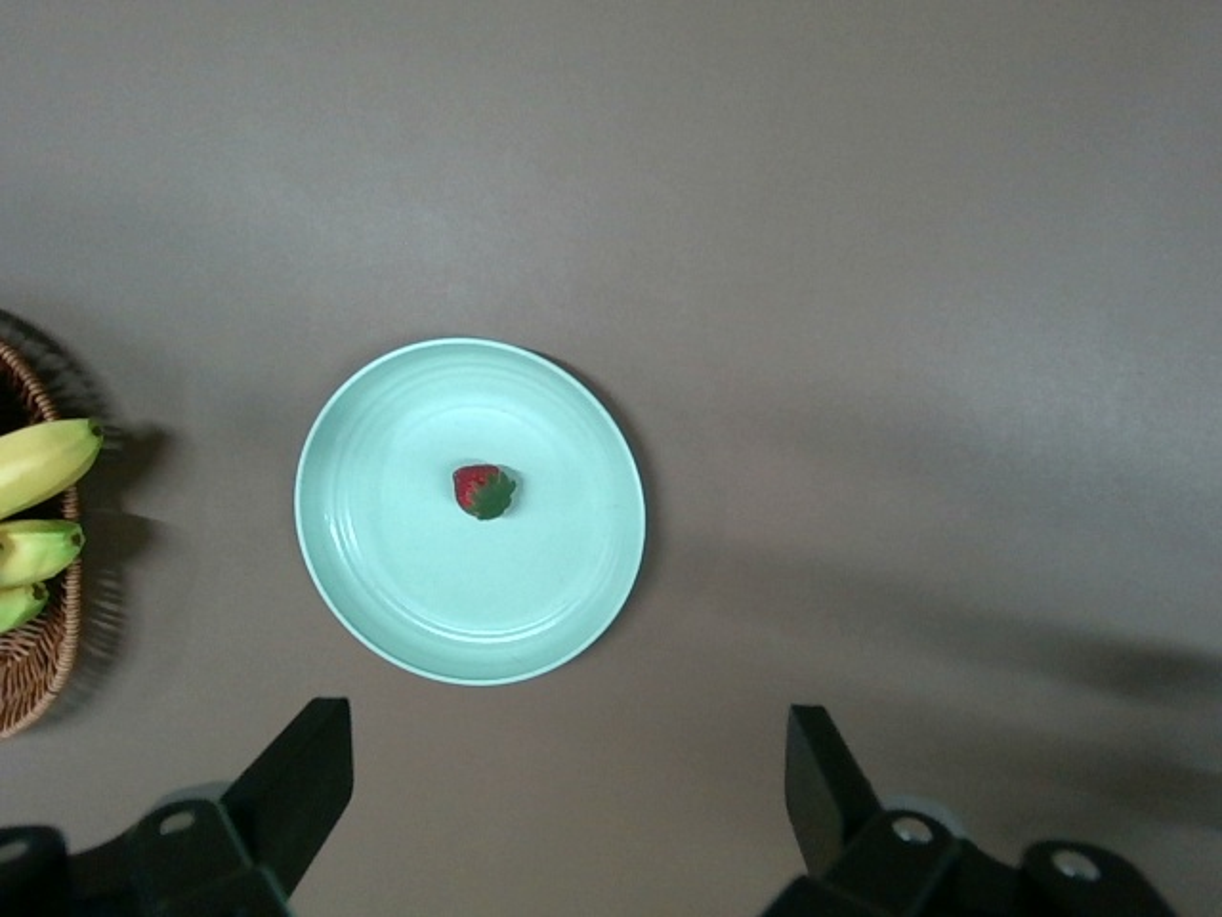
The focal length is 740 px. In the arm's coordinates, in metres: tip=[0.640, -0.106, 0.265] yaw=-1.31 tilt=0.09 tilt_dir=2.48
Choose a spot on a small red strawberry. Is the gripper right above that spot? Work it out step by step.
Small red strawberry: pixel (485, 488)
Where the gripper would land: (629, 516)
Error right in the image ≈ -0.077 m
Error up in the image ≈ 0.018 m
Image right, in the arm's axes = (cos(yaw), sin(yaw)) = (cos(-1.31), sin(-1.31)) = (0.258, -0.966)
Image up, in the arm's axes = (-sin(yaw), cos(yaw)) = (0.966, 0.258)
Move = error right × image right + error up × image up = -0.077 × (0.258, -0.966) + 0.018 × (0.966, 0.258) = (-0.002, 0.079) m
Goal = tip + move = (0.640, -0.106) + (-0.002, 0.079) = (0.638, -0.027) m
Length of the move = √((-0.002)² + 0.079²) = 0.079 m
Lined up (within 0.02 m)? 0.079 ≥ 0.02, so no
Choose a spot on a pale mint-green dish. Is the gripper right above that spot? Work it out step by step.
Pale mint-green dish: pixel (464, 600)
Where the gripper would land: (629, 516)
Error right in the image ≈ -0.100 m
Error up in the image ≈ -0.054 m
Image right, in the arm's axes = (cos(yaw), sin(yaw)) = (cos(-1.31), sin(-1.31)) = (0.258, -0.966)
Image up, in the arm's axes = (-sin(yaw), cos(yaw)) = (0.966, 0.258)
Move = error right × image right + error up × image up = -0.100 × (0.258, -0.966) + (-0.054) × (0.966, 0.258) = (-0.078, 0.083) m
Goal = tip + move = (0.640, -0.106) + (-0.078, 0.083) = (0.562, -0.023) m
Length of the move = √((-0.078)² + 0.083²) = 0.114 m
Lined up (within 0.02 m)? 0.114 ≥ 0.02, so no
